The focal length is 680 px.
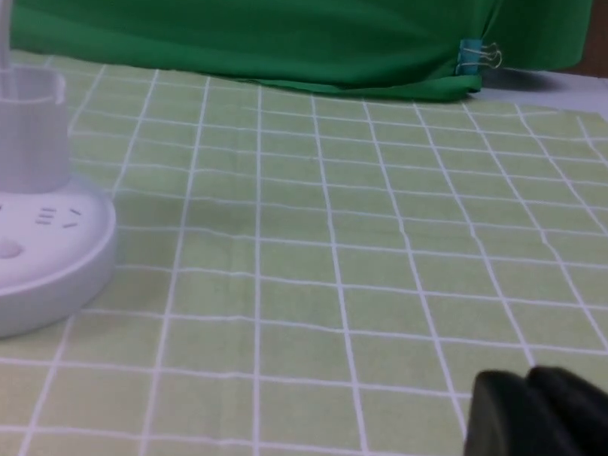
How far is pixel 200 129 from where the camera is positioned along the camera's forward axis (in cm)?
53.4

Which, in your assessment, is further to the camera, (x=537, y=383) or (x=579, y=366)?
(x=579, y=366)

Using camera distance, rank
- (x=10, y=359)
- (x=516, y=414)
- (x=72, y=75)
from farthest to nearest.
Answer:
1. (x=72, y=75)
2. (x=10, y=359)
3. (x=516, y=414)

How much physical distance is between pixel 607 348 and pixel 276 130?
0.289 metres

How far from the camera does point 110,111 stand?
536 mm

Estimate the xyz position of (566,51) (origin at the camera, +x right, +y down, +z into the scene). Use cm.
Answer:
(25.7, -17.3, 69.2)

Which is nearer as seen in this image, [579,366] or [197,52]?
[579,366]

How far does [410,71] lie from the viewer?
64.3 centimetres

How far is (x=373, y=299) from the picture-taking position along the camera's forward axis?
1.276 ft

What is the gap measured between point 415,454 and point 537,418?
8.51 inches

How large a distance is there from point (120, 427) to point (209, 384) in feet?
0.154

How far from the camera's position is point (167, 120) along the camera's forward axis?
0.536 meters

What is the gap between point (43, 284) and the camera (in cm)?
31.8

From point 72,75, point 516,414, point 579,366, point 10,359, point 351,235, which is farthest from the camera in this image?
point 72,75

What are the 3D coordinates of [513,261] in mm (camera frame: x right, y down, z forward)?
(132, 21, 441)

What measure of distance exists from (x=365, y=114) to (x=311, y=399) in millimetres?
334

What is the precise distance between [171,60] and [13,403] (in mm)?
402

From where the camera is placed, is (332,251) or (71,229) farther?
(332,251)

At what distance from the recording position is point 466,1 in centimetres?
61.7

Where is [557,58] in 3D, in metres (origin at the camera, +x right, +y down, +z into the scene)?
(0.249, -0.167, 0.696)

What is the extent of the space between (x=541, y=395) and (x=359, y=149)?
1.451 ft

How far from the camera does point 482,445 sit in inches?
4.50

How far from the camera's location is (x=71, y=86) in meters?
0.562
